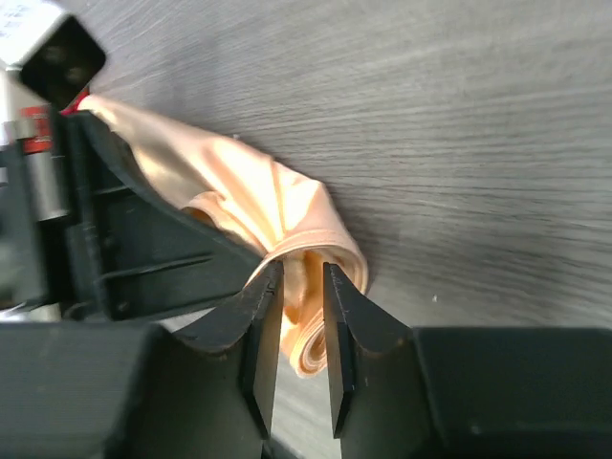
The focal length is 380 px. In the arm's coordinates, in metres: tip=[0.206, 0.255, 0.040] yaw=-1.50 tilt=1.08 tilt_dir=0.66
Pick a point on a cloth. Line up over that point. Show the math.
Cloth: at (273, 209)
Going straight down, the gripper lands at: (351, 266)
Error right in the image ≈ -0.032 m
Error up in the image ≈ 0.025 m
Image right, in the arm's axes = (cos(yaw), sin(yaw)) = (cos(-1.50), sin(-1.50)) = (0.071, -0.997)
Image up, in the arm's axes = (-sin(yaw), cos(yaw)) = (0.997, 0.071)
Move = error right × image right + error up × image up = -0.032 × (0.071, -0.997) + 0.025 × (0.997, 0.071) = (0.023, 0.034) m
Target = tip + move = (0.206, 0.255) + (0.023, 0.034) = (0.229, 0.289) m
Length of the move = √(0.023² + 0.034²) = 0.041 m
Already lined up (within 0.02 m)? 0.041 ≥ 0.02, so no
